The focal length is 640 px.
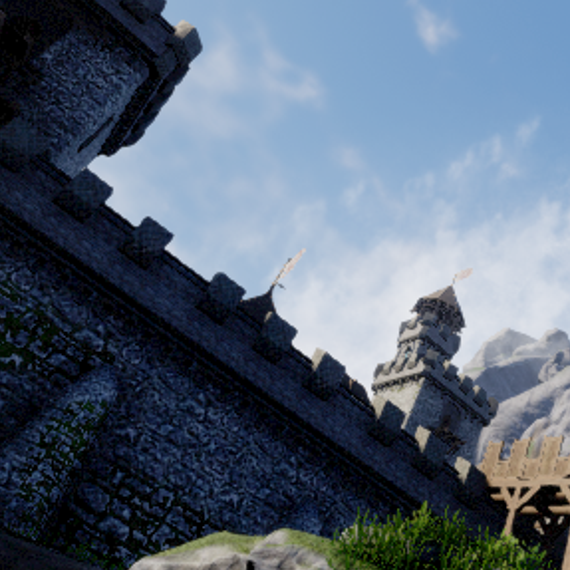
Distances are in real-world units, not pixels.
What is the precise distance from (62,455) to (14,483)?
1592 mm

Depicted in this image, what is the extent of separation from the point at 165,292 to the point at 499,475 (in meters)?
18.7

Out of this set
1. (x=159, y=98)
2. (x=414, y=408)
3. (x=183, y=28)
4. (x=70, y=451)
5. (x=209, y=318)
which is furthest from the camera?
(x=414, y=408)

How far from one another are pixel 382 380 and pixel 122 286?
5470 cm

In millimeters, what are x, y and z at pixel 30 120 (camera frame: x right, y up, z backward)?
(-10686, 7261, -29646)

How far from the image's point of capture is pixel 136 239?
1077 inches

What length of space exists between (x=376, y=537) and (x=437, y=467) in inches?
845

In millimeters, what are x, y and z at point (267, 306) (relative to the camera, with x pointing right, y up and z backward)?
(-983, -1537, -49296)

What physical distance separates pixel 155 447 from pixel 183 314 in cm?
533

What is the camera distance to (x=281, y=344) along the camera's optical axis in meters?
29.1

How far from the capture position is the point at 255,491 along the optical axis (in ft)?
91.7

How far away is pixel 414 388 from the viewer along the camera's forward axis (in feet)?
232

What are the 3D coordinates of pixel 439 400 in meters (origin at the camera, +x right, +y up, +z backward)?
(17.67, -12.87, -70.36)

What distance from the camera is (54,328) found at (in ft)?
85.8

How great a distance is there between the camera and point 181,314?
2795 centimetres

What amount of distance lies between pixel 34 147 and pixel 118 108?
7982 mm

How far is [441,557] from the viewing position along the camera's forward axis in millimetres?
11021

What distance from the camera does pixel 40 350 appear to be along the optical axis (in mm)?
25770

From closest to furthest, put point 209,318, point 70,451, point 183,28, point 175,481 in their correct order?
point 70,451 → point 175,481 → point 209,318 → point 183,28

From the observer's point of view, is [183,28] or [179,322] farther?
[183,28]

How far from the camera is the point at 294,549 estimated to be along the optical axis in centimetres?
1042

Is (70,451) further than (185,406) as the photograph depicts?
No
